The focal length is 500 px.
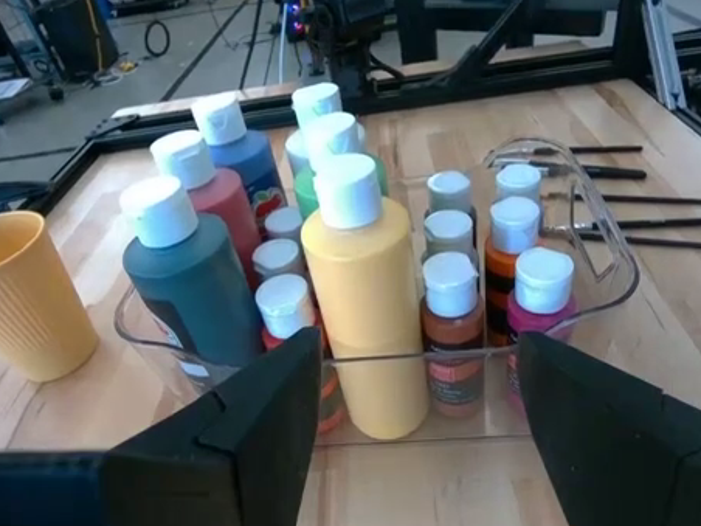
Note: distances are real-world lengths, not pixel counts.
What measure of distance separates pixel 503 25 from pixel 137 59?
426.3 centimetres

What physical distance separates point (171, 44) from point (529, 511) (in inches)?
193.14

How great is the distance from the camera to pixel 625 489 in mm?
66

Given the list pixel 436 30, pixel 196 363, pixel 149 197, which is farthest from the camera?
pixel 436 30

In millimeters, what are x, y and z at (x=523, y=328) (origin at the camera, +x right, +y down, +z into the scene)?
(85, 32, 242)

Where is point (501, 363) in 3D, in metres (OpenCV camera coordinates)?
(0.071, 0.047, 0.233)

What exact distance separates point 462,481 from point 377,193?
0.164 m

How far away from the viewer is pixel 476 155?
539 millimetres

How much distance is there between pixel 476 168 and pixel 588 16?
437 mm

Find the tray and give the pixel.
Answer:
[408,429]

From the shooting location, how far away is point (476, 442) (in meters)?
0.282

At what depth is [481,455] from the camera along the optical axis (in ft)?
0.904

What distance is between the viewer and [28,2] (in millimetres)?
3671

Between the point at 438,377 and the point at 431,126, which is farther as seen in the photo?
the point at 431,126

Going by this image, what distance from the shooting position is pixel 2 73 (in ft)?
12.467

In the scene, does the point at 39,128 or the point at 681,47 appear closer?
the point at 681,47

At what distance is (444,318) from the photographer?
0.243 meters

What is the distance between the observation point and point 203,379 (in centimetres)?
25.0
